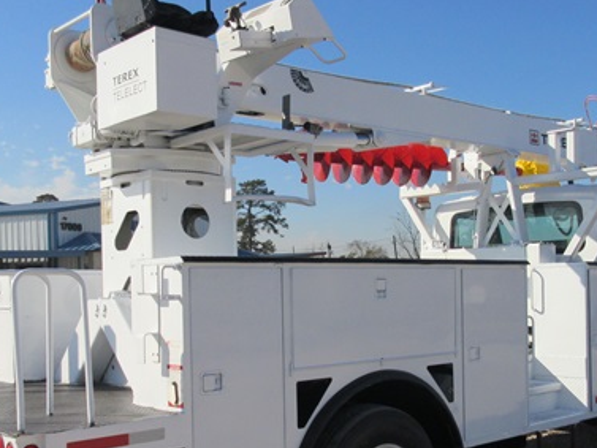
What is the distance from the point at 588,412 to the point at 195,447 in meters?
3.65

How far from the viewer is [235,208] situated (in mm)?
5562

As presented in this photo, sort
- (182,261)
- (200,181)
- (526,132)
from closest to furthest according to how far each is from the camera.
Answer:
(182,261)
(200,181)
(526,132)

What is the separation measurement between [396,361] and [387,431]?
0.40 metres

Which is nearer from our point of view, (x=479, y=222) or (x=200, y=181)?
(x=200, y=181)

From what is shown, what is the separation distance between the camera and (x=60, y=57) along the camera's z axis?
577 cm

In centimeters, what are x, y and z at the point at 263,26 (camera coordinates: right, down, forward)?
(-23, -132, 570)

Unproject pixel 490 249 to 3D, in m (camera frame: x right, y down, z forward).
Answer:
(1.78, 0.24, 7.64)

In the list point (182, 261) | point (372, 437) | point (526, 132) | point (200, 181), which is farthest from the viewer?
point (526, 132)

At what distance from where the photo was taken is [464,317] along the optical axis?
515 cm

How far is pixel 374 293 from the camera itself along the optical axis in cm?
461

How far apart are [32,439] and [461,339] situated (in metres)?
2.71

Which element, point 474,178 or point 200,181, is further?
point 474,178

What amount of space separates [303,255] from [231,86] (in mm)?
1504

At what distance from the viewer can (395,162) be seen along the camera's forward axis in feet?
25.9

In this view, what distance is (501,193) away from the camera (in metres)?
8.09

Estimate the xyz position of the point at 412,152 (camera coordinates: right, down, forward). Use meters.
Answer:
(1.10, -0.68, 7.98)

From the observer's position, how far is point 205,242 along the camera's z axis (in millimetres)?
5501

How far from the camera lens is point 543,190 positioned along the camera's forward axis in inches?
311

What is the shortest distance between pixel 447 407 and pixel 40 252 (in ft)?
94.7

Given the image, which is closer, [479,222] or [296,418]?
[296,418]

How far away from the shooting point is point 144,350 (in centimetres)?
398

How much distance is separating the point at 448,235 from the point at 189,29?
430cm
